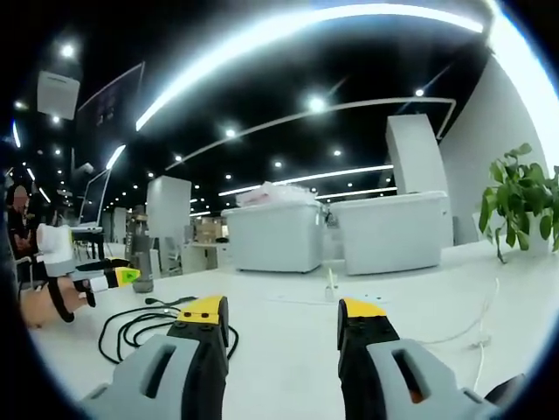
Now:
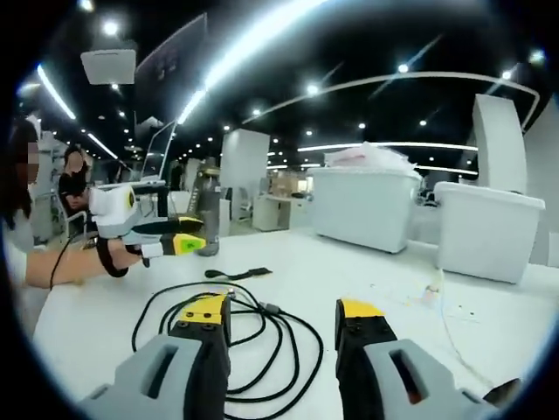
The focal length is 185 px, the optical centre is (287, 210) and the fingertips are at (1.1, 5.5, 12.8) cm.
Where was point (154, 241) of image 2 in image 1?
[99, 275]
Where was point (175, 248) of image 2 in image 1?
[118, 280]
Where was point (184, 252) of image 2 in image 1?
[125, 283]
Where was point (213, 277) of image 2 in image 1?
[152, 304]
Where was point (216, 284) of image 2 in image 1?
[156, 309]
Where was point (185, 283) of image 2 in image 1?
[130, 310]
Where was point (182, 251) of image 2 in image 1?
[123, 282]
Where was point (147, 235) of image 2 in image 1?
[91, 271]
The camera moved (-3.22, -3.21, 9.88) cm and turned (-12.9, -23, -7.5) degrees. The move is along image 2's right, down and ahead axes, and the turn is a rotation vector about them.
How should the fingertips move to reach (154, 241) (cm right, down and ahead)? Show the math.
In image 1: (99, 275)
Lens distortion: too large to triangulate
Depth: about 20.8 cm
Right of the camera: about -18.8 cm
Down from the camera: about 4.4 cm
Offset = (right, down, depth) - fingertips = (-18.8, 4.4, 20.8) - (1.1, 5.5, 12.8) = (-19.9, -1.1, 8.0) cm
Would the fingertips close on that exact spot? no
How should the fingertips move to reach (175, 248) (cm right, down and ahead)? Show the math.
In image 1: (118, 280)
Lens distortion: too large to triangulate
Depth: about 22.5 cm
Right of the camera: about -16.0 cm
Down from the camera: about 5.5 cm
Offset = (right, down, depth) - fingertips = (-16.0, 5.5, 22.5) - (1.1, 5.5, 12.8) = (-17.1, 0.0, 9.7) cm
Would the fingertips close on that exact spot? no
